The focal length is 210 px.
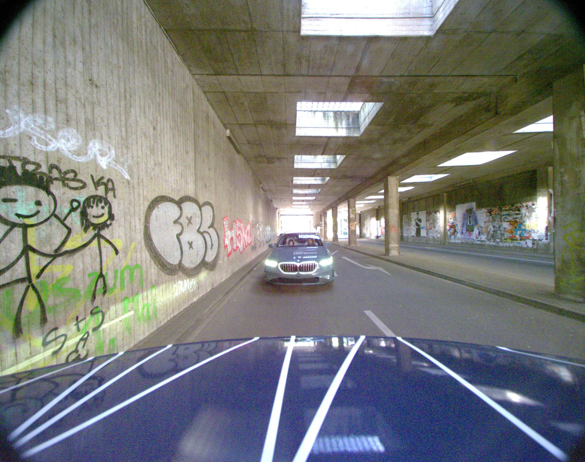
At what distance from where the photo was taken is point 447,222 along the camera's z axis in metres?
17.6

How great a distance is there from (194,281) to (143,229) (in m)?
1.85

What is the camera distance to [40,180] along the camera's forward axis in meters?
1.76

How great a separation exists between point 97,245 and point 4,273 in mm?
792

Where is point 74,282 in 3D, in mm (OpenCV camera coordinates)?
(-2157, 490, 2025)

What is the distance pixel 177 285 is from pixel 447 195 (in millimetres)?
20978

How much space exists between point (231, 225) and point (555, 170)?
795 cm

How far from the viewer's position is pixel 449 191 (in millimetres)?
17032

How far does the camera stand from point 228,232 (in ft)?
22.5

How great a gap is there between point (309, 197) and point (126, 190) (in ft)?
58.9

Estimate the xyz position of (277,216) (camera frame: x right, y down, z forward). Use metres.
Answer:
(-2.45, -2.53, 30.68)

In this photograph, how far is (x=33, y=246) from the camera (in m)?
1.70

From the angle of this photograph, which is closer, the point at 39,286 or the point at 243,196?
the point at 39,286

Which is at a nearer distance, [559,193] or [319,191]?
[559,193]

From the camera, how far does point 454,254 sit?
12.9 meters

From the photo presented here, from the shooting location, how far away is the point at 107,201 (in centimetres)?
239

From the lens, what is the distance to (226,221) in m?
6.73

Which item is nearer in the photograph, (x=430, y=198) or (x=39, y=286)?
(x=39, y=286)

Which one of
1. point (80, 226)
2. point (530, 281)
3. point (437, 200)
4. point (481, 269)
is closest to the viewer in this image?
point (80, 226)

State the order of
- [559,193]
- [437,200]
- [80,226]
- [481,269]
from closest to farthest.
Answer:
1. [80,226]
2. [559,193]
3. [481,269]
4. [437,200]

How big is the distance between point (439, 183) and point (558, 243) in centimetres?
1353

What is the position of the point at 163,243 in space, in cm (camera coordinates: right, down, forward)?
(-217, 17, 341)

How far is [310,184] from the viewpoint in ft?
48.6
